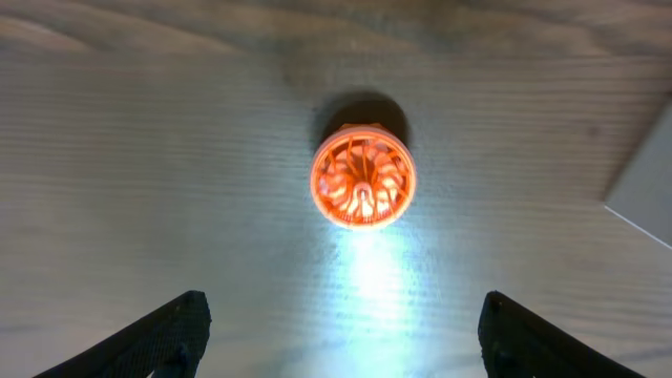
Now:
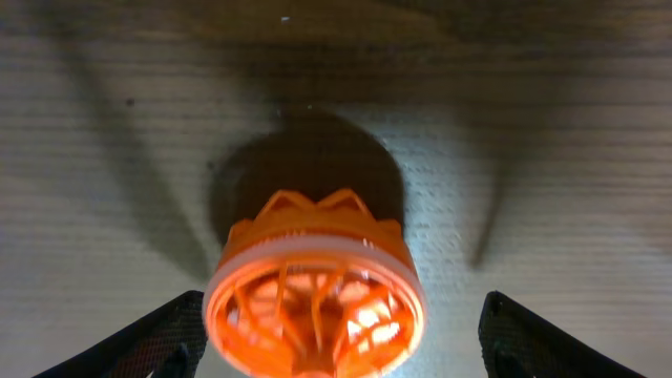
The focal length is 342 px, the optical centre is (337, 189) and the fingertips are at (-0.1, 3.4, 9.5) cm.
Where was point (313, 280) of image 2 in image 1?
[363, 149]
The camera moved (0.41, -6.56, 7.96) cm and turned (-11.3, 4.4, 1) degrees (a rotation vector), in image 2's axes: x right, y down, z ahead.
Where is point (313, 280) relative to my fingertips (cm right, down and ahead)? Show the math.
In image 1: (363, 149)
Lens distortion: small
With the camera's turn undone = (363, 149) rotated by (11.3, -4.4, -1) degrees = (336, 78)
Shift in y = 78 − 280 = -202 px
Pixels from centre = 78 − 189 = -111 px
Depth = (focal length × move down − pixels from centre × move ahead) ÷ shift = (342 × (-6.56) − (-111) × 7.96) ÷ (-202) = (-2243.52 − (-883.56)) ÷ (-202) = -1359.96 ÷ (-202) = 6.7 cm
Right of the camera = (x − centre x) × depth ÷ focal length = (313 − 337) × 6.7 ÷ 342 = -0.5 cm
Down from the camera = (y − centre y) × depth ÷ focal length = (280 − 189) × 6.7 ÷ 342 = 1.8 cm
From the fingertips = (right, down, depth) − fingertips = (-0.5, 1.8, 6.7) − (-0.1, 3.4, 9.5) = (-0.4, -1.6, -2.8) cm
Between the fingers? no
